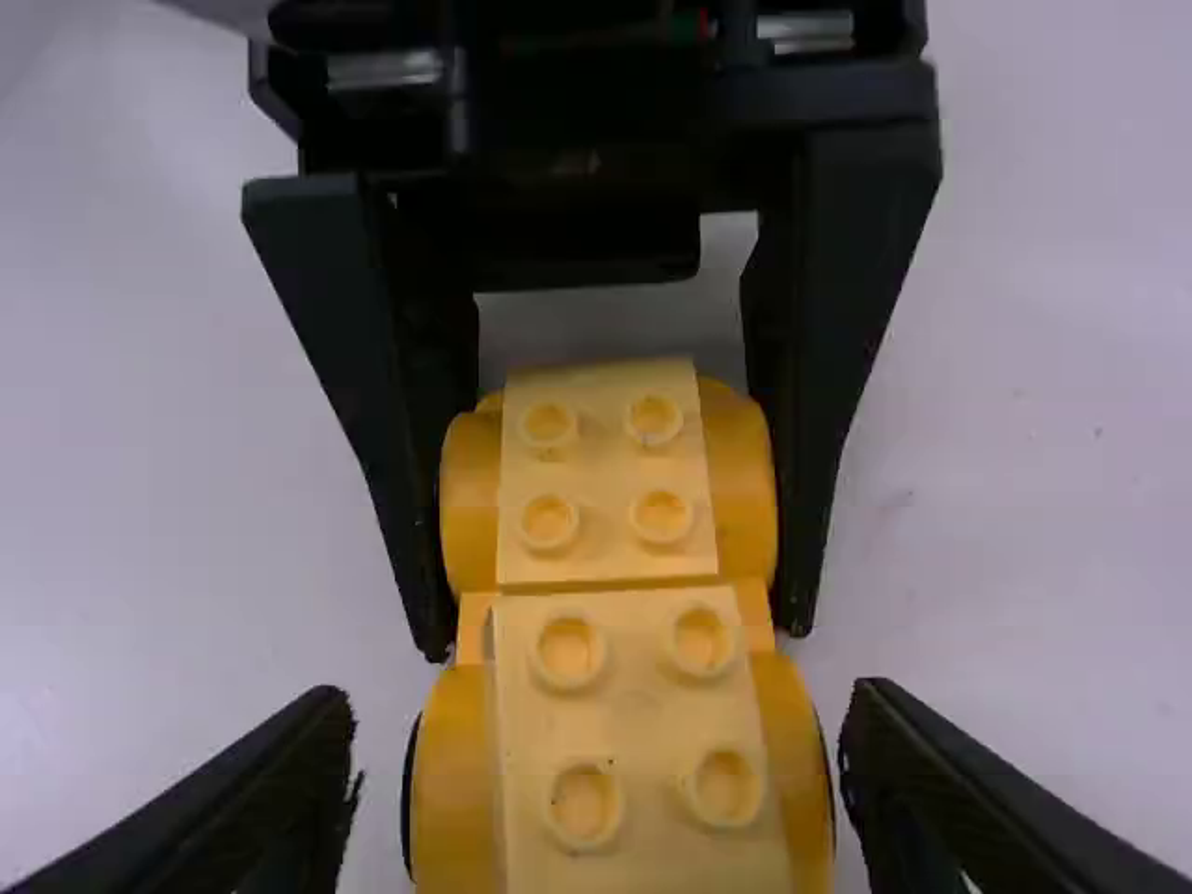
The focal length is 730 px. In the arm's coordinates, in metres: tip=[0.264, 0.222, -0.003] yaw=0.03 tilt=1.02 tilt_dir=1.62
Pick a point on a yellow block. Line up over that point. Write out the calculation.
Yellow block: pixel (636, 764)
Spot straight below the gripper: (603, 723)
Error right in the image ≈ 0.004 m
Error up in the image ≈ -0.005 m
Image right, in the arm's axes = (cos(yaw), sin(yaw)) = (cos(0.03), sin(0.03)) = (1.000, 0.030)
Image up, in the arm's axes = (-sin(yaw), cos(yaw)) = (-0.030, 1.000)
Move = error right × image right + error up × image up = 0.004 × (1.000, 0.030) + (-0.005) × (-0.030, 1.000) = (0.004, -0.005) m
Target = tip + move = (0.264, 0.222) + (0.004, -0.005) = (0.268, 0.217) m
Length of the move = √(0.004² + (-0.005)²) = 0.006 m
Lined up before moving (within 0.02 m)? 0.006 < 0.02, so yes
